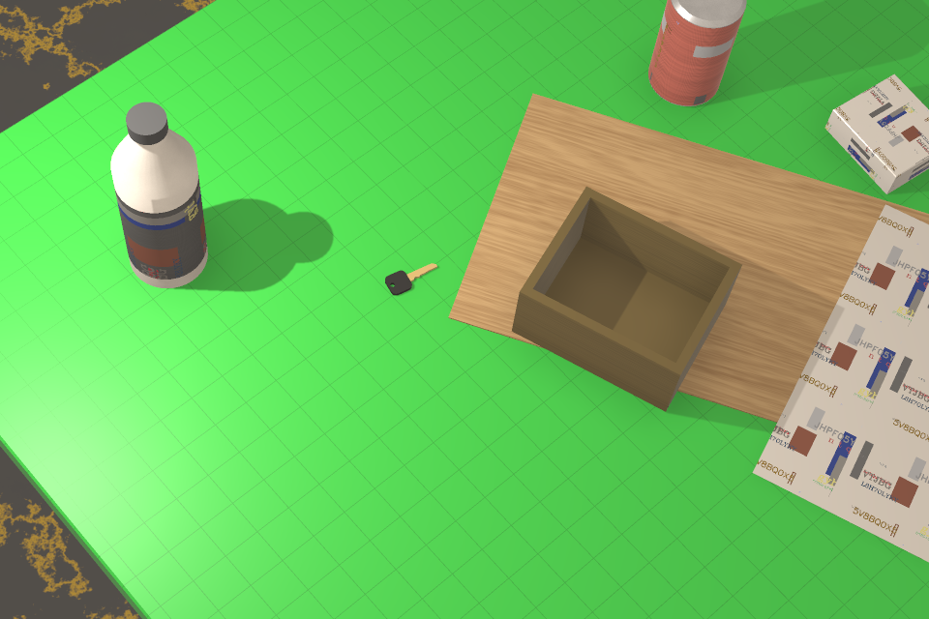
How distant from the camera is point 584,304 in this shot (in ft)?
4.680

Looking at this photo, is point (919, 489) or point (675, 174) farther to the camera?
point (675, 174)

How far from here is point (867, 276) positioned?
1.463m

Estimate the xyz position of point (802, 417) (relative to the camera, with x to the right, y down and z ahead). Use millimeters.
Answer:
(278, 89, 1393)

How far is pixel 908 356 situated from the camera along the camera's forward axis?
4.683ft

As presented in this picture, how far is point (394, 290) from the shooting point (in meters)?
1.421

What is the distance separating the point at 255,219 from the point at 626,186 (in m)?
0.325

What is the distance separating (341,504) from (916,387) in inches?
19.26

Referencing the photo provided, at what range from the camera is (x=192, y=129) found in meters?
1.489

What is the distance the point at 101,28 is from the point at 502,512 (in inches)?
61.32

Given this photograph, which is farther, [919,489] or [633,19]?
[633,19]

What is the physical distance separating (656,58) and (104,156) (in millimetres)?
494

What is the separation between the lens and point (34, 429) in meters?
1.342

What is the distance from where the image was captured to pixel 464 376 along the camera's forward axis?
1.391 metres

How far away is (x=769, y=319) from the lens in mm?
1435

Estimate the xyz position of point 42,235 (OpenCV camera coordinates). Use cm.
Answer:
(-35.6, -6.2, 142.7)

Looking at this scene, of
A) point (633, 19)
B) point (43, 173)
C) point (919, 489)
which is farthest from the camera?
point (633, 19)
